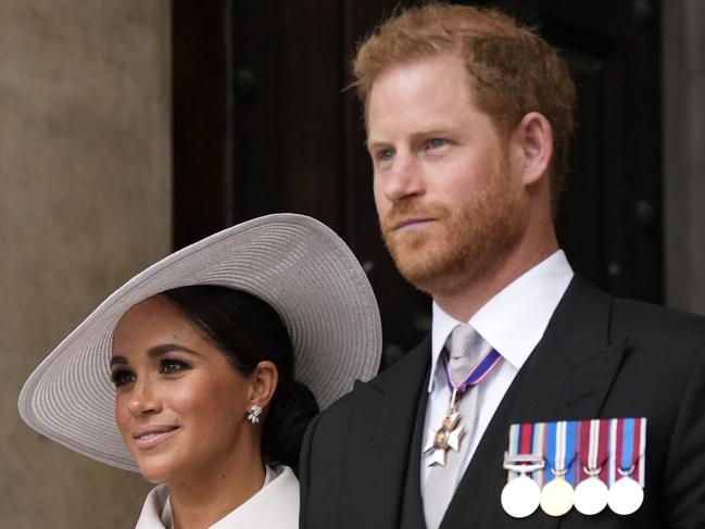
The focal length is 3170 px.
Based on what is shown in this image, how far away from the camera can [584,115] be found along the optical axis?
29.4 feet

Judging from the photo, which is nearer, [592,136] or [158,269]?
[158,269]

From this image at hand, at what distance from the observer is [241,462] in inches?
243

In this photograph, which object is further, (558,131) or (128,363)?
(128,363)

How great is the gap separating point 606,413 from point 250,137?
348cm

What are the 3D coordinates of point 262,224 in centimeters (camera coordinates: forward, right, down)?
(605, -17, -8)

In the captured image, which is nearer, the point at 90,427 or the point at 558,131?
the point at 558,131

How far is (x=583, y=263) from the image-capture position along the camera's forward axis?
8.85m

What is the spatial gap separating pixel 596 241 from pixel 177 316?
9.74 feet

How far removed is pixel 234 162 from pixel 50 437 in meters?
1.51

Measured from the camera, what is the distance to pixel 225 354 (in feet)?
20.2

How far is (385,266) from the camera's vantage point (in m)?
7.70

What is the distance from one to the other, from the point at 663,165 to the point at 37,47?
2643mm

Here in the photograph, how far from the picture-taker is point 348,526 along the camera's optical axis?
5.09 m

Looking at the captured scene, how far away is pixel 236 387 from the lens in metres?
6.15

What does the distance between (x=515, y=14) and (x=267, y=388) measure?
7.23ft

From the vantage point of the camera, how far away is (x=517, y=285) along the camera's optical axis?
4.99 meters

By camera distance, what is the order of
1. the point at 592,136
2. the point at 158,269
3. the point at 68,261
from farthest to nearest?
the point at 592,136 → the point at 68,261 → the point at 158,269

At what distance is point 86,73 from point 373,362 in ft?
4.64

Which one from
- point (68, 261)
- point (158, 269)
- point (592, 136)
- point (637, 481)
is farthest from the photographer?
point (592, 136)

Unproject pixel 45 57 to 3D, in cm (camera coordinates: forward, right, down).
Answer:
(748, -73, -49)

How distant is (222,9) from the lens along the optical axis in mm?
8109

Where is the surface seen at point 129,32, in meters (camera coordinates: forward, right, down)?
(7.79, -0.55, -0.57)
